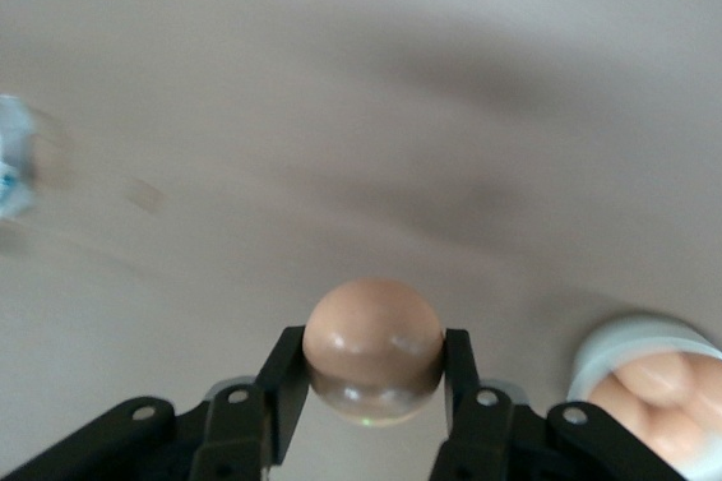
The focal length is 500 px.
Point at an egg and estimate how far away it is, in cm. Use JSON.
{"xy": [658, 378], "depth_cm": 31.0}
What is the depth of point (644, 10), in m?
0.291
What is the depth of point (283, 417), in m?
0.128
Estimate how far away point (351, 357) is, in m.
0.138
